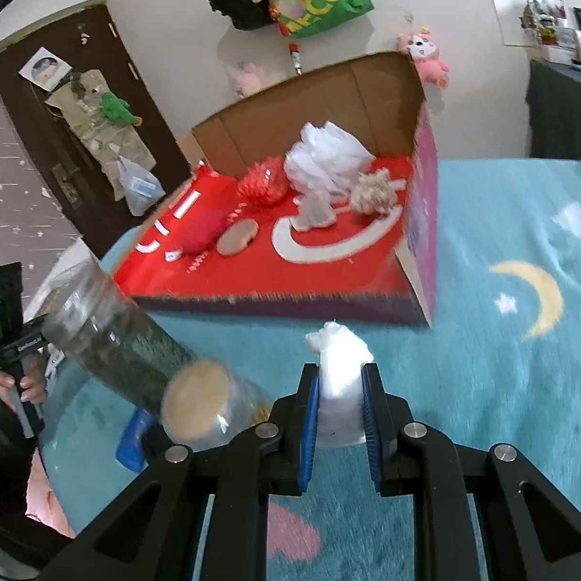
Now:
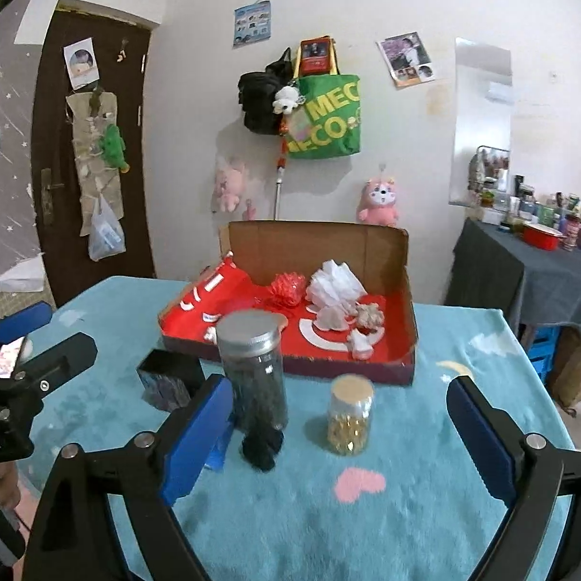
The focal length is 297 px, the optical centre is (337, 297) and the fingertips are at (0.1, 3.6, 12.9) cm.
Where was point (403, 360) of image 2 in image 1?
[380, 285]
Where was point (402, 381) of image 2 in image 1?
[407, 318]
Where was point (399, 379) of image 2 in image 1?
[398, 316]
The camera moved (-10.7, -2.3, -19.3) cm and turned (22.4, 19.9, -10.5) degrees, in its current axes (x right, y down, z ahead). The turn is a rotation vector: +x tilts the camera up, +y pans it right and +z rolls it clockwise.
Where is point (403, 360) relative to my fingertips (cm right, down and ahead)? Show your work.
Same point in image 1: (380, 285)
Lens distortion: small
Corrected for the turn = (380, 285) rotated by (-22.4, -19.9, 10.5) degrees = (264, 406)
Parallax in x = 264 - 403 = -139 px
Pixels from centre = 264 - 337 = -73 px
Depth = (focal length · move right - pixels from centre · move ahead) / parallax = (297 · (-10.7) - (-73) · (-19.3)) / (-139) = (-3177.9 - 1408.9) / (-139) = -4586.8 / (-139) = 33.0 cm
Right of the camera ≈ 7.5 cm
Down from the camera ≈ 7.2 cm
From the fingertips = (right, down, depth) - fingertips = (7.5, 7.2, 33.0) - (0.1, 3.6, 12.9) = (7.4, 3.6, 20.1) cm
Would the fingertips close on that exact spot? no
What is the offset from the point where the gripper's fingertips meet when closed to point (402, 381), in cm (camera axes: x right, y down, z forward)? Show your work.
Same point in image 1: (407, 318)
Lens distortion: small
Corrected for the turn = (407, 318) rotated by (-22.4, -19.9, 10.5) degrees = (286, 448)
Parallax in x = 286 - 402 = -116 px
Pixels from centre = 286 - 337 = -51 px
Depth = (focal length · move right - pixels from centre · move ahead) / parallax = (297 · (-10.7) - (-51) · (-19.3)) / (-116) = (-3177.9 - 984.3) / (-116) = -4162.2 / (-116) = 35.9 cm
Right of the camera ≈ 8.3 cm
Down from the camera ≈ 10.6 cm
From the fingertips = (right, down, depth) - fingertips = (8.3, 10.6, 35.9) - (0.1, 3.6, 12.9) = (8.2, 7.0, 23.0) cm
Would the fingertips close on that exact spot? no
